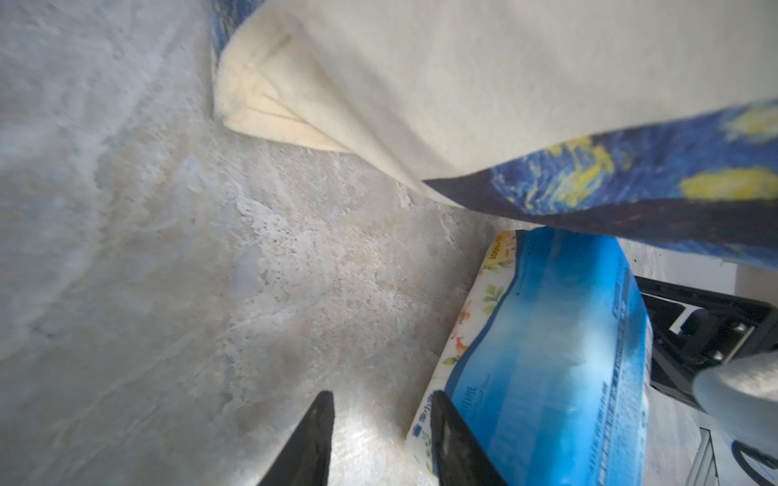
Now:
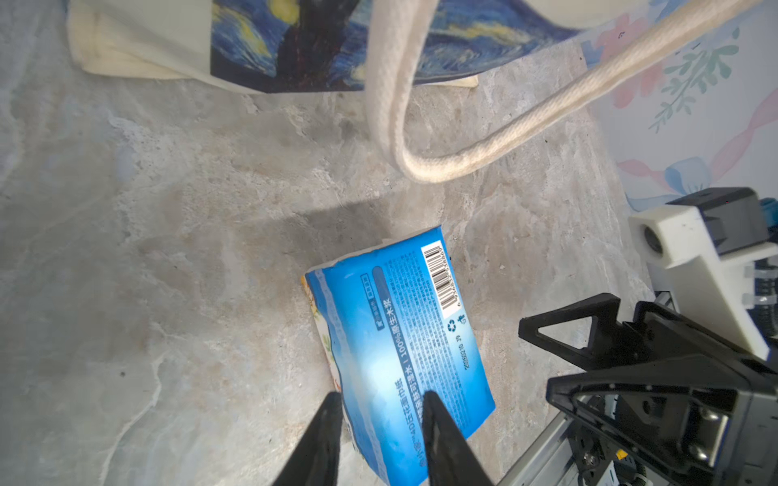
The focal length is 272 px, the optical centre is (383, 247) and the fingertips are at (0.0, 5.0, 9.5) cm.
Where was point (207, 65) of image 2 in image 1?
[437, 177]
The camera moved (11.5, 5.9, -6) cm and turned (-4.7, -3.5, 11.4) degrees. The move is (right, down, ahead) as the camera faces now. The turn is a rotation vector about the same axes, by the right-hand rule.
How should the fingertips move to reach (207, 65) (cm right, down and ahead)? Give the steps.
Same point in image 1: (437, 177)
Lens distortion: small
With the camera's turn undone = (437, 177) rotated by (4.7, 3.5, -11.4) degrees = (438, 140)
Parallax in x = 438 - 207 = 231 px
Pixels from centre = 438 - 383 = 55 px
Depth = (focal length * move right - pixels from centre * move ahead) / parallax = (272 * 11.5 - 55 * (-6)) / 231 = (3128 - (-330)) / 231 = 3458 / 231 = 15.0 cm
Right of the camera ~ -9.7 cm
Down from the camera ~ -9.4 cm
From the fingertips = (right, down, depth) - fingertips = (-9.7, -9.4, 15.0) - (0.0, 5.0, 9.5) = (-9.7, -14.4, 5.5) cm
Between the fingers? no
